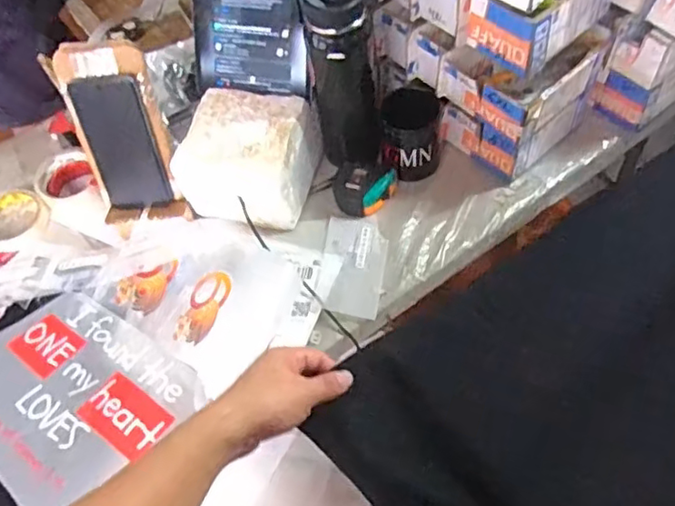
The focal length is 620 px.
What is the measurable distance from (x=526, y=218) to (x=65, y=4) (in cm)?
105.6

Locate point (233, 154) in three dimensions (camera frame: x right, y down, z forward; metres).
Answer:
(-0.130, -0.122, 0.785)

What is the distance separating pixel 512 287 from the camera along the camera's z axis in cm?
58.8

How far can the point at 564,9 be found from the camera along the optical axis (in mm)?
674

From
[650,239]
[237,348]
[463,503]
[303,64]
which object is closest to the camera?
[463,503]

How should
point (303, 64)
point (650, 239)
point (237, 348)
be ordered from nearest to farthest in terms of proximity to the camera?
point (650, 239) → point (237, 348) → point (303, 64)

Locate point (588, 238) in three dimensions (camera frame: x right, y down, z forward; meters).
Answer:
(0.249, -0.014, 0.598)

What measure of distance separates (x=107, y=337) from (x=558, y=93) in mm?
638

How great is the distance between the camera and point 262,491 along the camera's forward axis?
850mm

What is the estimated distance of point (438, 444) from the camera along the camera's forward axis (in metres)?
0.523

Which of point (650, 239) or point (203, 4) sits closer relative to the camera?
point (650, 239)

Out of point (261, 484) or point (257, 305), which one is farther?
point (261, 484)

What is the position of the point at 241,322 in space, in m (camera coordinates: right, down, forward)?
(-0.113, 0.083, 0.734)

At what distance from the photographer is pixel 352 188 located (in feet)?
2.732

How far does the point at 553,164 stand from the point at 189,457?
2.105 feet

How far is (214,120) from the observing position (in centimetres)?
82.1

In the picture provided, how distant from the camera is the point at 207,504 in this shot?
32.37 inches

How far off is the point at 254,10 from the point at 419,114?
25.3cm

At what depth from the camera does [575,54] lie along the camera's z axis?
74.7 cm

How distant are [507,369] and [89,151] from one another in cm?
58.4

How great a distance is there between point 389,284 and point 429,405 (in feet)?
0.852

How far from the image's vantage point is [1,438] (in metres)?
0.715

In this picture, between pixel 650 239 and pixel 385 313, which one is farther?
pixel 385 313
